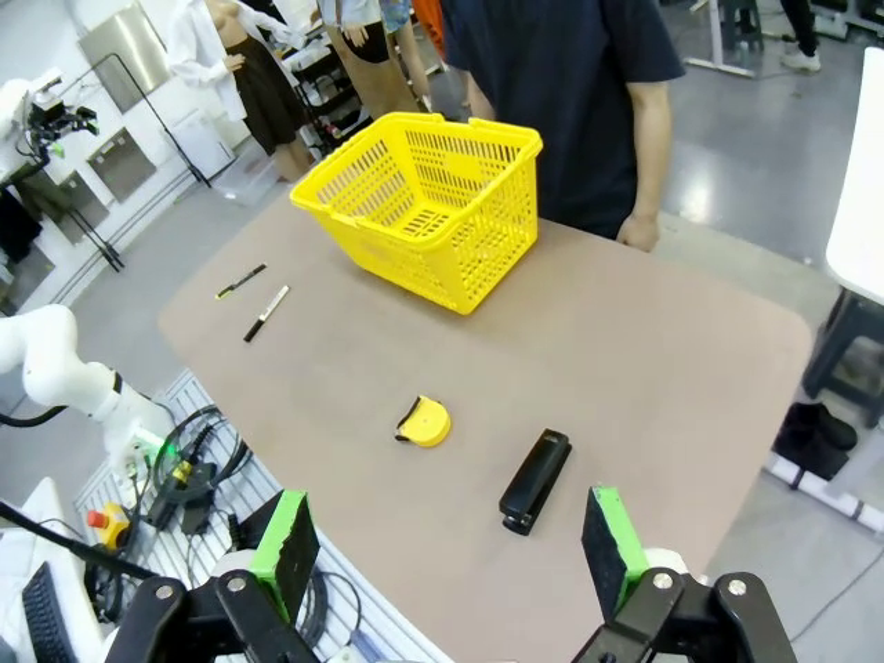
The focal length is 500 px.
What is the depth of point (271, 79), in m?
2.223
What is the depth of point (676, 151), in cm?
223.2
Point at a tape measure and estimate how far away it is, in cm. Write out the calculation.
Pixel: (424, 421)
Opposite edges: (416, 444), (437, 400)
Apparent size = √((437 − 416)² + (444 − 400)²) = 49 px
Actual size ≈ 6.2 cm
Distance from the camera = focal length × actual size ÷ apparent size = 500 × 6.2 ÷ 49 = 63.3 cm
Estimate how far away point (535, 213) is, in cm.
72.3
